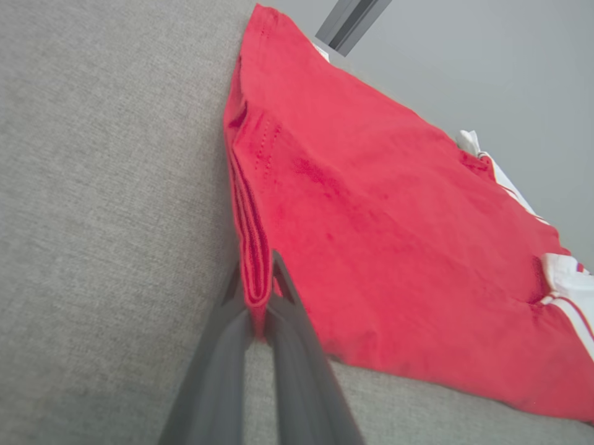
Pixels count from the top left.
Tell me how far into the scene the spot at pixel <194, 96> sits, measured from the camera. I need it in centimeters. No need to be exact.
Its depth is about 16 cm.
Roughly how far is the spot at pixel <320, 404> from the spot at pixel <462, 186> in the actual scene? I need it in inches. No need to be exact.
Around 10 in, point to point.
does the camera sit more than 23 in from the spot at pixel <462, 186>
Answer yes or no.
no
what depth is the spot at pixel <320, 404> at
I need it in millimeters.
It's about 58 mm away.
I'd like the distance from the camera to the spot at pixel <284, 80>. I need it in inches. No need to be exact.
It's 8 in away.
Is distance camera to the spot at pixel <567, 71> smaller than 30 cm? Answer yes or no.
no
